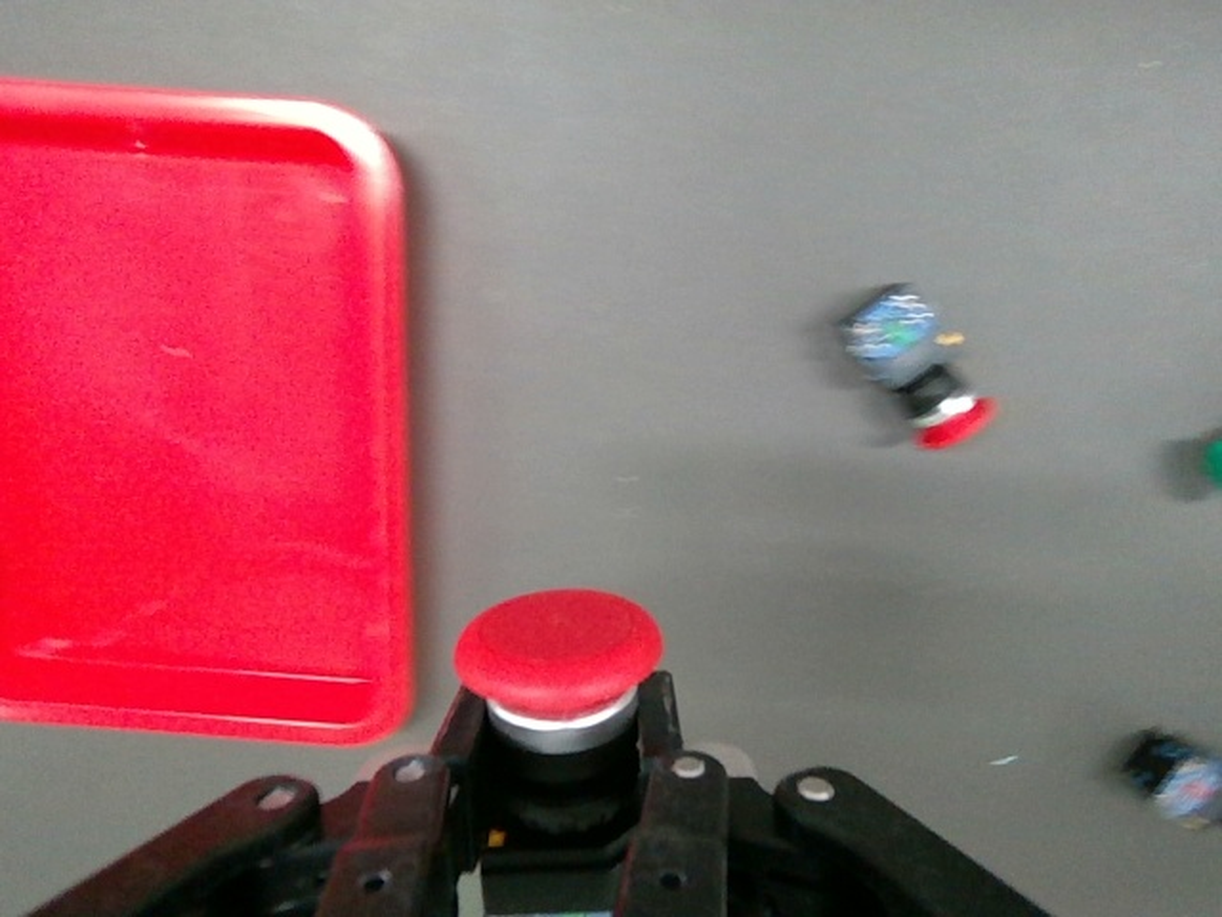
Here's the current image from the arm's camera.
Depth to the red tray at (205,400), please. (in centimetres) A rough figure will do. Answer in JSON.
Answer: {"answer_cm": 39}
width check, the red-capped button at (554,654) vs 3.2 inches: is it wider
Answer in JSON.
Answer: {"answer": false}
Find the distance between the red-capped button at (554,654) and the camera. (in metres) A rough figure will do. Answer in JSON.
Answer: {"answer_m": 0.14}
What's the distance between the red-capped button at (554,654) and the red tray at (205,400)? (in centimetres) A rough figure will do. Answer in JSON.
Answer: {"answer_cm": 33}
